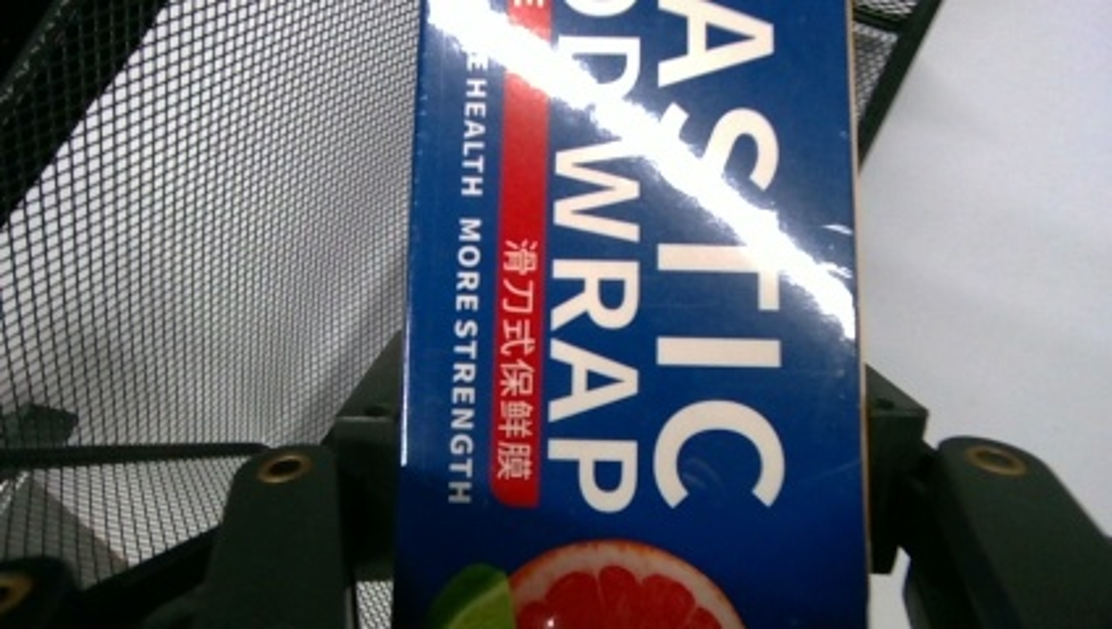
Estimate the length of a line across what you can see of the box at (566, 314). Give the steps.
Physical size ~ 5.3 cm
Edge pixels: (410, 314), (853, 314)
Size in pixels = 853 - 410 = 443 px
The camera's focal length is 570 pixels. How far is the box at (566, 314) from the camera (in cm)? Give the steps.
Distance from the camera = focal length * physical size / size in pixels = 570 * 5.3 / 443 = 6.8 cm
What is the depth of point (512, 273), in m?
0.069
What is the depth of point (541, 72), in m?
0.071
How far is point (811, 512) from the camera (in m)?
0.066
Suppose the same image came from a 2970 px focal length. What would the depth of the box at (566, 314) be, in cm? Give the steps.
Distance from the camera = focal length * physical size / size in pixels = 2970 * 5.3 / 443 = 35.5 cm
